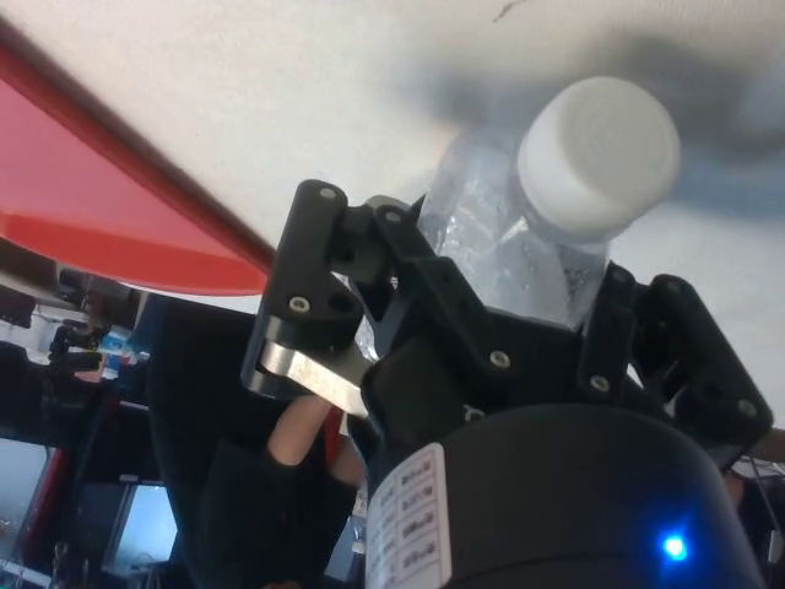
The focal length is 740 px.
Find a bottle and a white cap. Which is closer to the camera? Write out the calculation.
Bottle: at (528, 214), depth: about 19.5 cm
White cap: at (597, 156), depth: about 15.8 cm
Compare the depths: 15.8 < 19.5
Closer: white cap
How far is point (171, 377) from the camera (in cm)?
173.5
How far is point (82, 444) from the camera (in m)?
2.928
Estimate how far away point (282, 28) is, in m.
0.213
